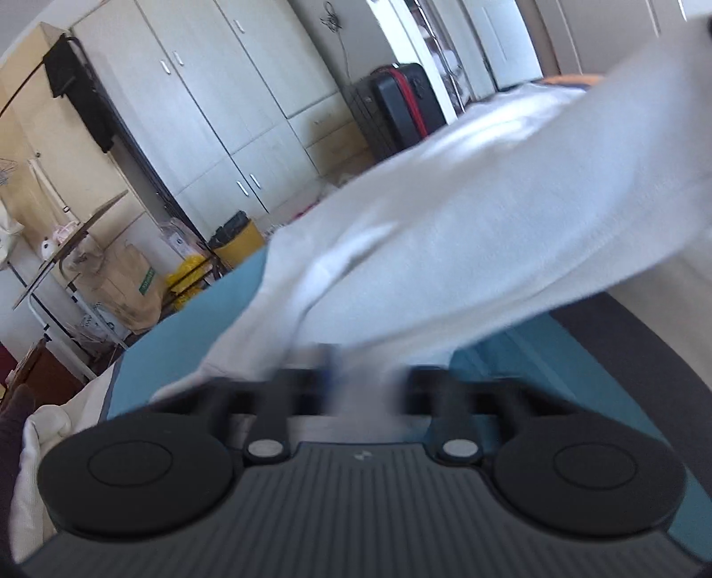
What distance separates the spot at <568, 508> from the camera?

The depth of the spot at <568, 508> is 3.9 centimetres.

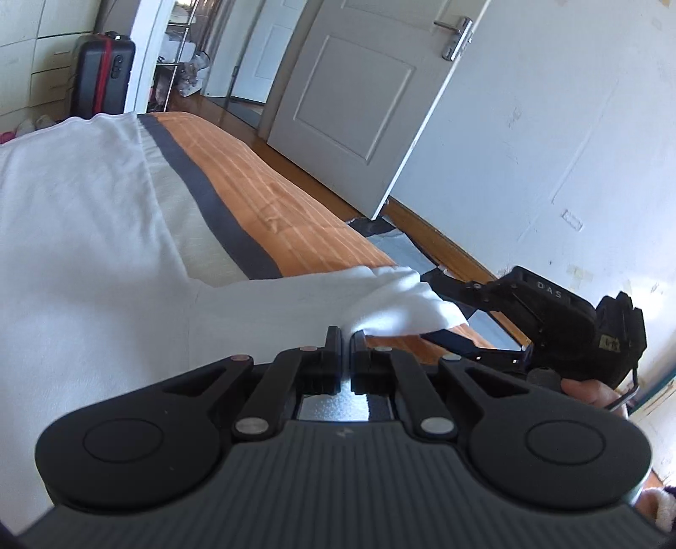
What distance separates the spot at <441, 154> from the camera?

The depth of the spot at <441, 154> is 130.8 centimetres.

